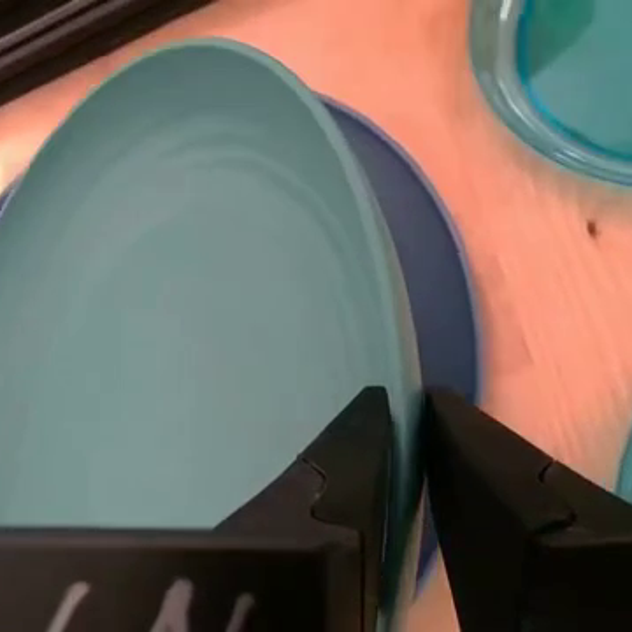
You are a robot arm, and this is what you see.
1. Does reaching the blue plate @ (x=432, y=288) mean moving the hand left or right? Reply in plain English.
The answer is right.
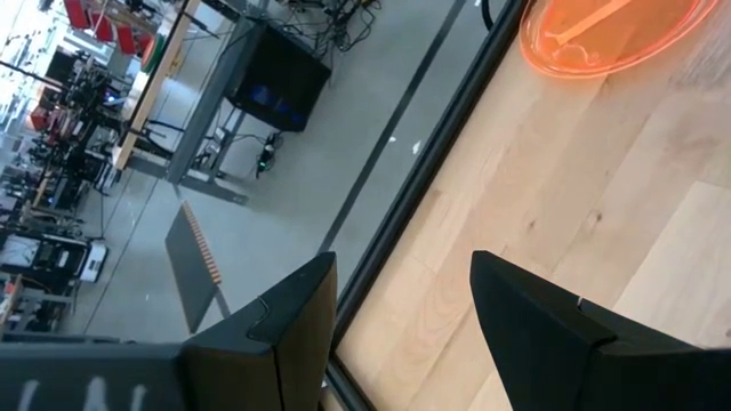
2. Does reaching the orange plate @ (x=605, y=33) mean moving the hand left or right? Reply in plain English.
The answer is right.
